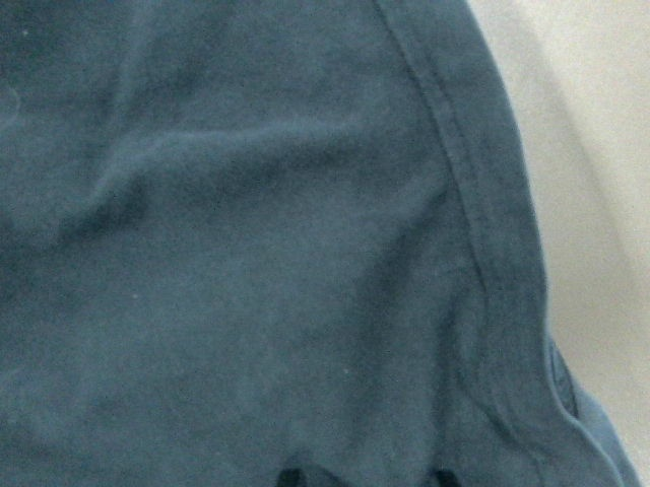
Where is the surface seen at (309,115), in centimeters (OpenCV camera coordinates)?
(-0.5, -3.8, 14.0)

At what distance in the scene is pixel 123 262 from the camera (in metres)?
0.145

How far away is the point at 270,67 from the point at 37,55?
0.243ft

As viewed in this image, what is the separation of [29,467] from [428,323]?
12.8 cm

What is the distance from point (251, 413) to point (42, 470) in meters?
0.067

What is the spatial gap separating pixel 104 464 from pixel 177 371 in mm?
36

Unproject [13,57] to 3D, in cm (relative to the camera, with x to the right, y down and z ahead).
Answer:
(-9.8, -5.8, 14.6)

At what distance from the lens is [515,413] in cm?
13.5

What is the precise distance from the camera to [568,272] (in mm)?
144

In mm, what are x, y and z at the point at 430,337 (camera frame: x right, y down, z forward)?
(31, 29, 142)

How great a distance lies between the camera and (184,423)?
13.6cm

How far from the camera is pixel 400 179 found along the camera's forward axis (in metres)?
0.140

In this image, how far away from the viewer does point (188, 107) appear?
0.467 feet

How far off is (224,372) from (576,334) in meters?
0.107

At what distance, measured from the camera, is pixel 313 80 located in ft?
0.459

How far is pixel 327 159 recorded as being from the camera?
5.52 inches

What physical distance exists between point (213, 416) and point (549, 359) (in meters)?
0.097

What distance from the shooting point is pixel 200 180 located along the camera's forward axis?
0.463ft
